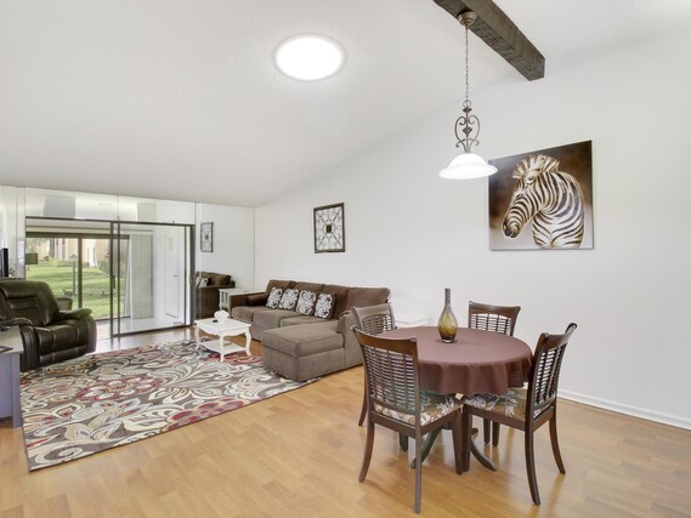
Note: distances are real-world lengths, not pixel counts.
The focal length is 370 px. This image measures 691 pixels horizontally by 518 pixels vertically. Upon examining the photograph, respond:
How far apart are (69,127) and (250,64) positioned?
1.98m

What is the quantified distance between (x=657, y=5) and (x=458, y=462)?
11.1 ft

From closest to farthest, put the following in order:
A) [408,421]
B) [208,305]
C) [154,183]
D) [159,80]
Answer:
[408,421], [159,80], [154,183], [208,305]

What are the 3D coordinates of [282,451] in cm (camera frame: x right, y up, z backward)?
(-43, -132, -256)

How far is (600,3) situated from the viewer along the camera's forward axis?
2.58m

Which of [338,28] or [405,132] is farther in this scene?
[405,132]

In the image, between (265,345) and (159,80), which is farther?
(265,345)

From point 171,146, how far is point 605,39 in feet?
14.3

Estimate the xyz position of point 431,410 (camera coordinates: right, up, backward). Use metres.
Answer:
(0.50, -0.87, -2.12)

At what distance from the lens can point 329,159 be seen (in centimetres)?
530

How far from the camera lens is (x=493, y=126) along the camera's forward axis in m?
3.80

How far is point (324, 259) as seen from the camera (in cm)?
578

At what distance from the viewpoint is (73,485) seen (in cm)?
222

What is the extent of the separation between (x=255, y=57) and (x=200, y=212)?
402cm

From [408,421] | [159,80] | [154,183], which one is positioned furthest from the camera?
[154,183]

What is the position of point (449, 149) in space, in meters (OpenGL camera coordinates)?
(1.19, 1.24, -4.17)

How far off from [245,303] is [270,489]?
4.34m

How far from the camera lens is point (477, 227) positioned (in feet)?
12.8

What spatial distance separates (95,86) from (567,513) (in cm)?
441

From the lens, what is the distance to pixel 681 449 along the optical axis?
245cm

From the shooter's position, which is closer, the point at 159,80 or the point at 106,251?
the point at 159,80

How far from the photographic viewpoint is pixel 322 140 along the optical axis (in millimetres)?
4692

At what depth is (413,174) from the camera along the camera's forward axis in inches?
178
